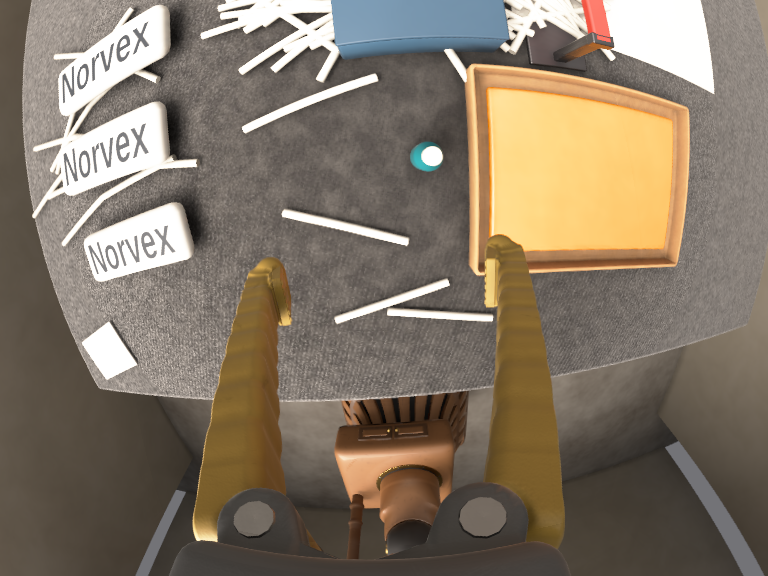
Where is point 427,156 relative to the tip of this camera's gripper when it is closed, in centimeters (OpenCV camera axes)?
(6.0, -17.2, 19.9)

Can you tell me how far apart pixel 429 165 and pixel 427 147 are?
0.028 meters

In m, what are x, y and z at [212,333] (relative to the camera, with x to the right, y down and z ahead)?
(-0.407, 0.108, 0.702)

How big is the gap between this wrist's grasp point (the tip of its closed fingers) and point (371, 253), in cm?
39.6

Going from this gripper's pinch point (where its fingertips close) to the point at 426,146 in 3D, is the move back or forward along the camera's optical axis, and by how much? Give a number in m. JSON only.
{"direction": "forward", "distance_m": 0.224}

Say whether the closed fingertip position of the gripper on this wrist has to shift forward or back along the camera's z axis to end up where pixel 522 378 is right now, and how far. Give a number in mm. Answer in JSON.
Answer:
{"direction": "back", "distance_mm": 143}

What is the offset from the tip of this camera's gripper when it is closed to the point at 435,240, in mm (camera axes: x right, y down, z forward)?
(97, -78, 379)

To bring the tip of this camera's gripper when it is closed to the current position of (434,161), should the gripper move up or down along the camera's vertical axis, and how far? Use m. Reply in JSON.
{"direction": "up", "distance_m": 0.166}

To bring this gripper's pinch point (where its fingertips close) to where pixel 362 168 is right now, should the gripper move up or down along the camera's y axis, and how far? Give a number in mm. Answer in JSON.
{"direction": "up", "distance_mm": 203}

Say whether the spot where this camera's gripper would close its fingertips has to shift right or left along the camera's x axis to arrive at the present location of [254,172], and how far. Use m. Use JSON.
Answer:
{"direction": "left", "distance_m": 0.247}

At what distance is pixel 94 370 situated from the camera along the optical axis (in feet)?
2.565

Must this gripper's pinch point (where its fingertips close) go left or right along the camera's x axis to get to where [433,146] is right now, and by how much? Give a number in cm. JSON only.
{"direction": "right", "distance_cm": 7.3}

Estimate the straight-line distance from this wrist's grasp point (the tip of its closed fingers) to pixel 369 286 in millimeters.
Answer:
418

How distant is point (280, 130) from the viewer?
1.756 ft

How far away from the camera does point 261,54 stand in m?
0.459

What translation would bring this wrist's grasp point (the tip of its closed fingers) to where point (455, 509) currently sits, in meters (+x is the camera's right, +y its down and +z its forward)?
(0.013, 0.055, -0.182)

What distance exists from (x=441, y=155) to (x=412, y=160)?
0.092 metres

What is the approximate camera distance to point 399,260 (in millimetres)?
629

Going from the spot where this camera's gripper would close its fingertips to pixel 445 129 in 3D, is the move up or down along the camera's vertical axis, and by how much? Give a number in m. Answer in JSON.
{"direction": "up", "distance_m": 0.271}

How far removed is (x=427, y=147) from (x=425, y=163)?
2.7 cm
